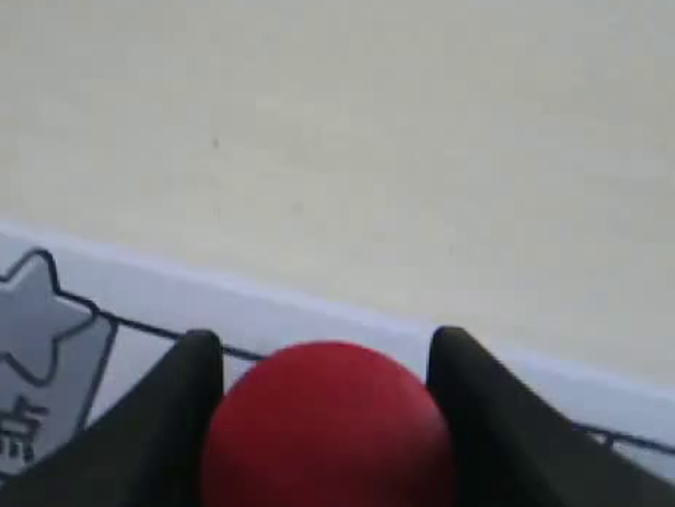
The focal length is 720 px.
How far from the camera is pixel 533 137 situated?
9.07 inches

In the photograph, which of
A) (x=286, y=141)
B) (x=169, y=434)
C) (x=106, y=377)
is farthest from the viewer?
(x=286, y=141)

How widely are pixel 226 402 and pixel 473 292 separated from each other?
12.8cm

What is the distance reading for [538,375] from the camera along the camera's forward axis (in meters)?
0.210

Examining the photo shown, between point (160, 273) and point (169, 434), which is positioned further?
point (160, 273)

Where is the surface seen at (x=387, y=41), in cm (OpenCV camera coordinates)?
(1.6, -7.0, 23.6)

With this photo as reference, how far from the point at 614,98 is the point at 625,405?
9.6 centimetres

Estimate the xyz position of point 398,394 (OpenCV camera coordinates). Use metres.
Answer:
(0.008, 0.019, 0.100)

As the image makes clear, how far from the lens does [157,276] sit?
8.22 inches

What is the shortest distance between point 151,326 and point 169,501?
128mm

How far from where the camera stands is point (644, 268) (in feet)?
0.725

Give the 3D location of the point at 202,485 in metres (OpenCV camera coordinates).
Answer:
(-0.018, 0.030, 0.096)

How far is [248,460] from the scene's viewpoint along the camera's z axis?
0.318ft

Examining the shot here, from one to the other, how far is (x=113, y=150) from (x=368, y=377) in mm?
147

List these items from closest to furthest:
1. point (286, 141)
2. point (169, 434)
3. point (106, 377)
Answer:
1. point (169, 434)
2. point (106, 377)
3. point (286, 141)

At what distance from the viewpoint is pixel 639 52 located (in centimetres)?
24.2

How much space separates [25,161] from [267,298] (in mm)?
85

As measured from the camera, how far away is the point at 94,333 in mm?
203

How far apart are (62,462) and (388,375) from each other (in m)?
0.044

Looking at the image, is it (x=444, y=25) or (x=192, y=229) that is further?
(x=444, y=25)

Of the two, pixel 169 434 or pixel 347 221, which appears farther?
pixel 347 221

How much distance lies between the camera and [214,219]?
215 millimetres

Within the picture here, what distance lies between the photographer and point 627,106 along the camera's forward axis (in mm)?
236
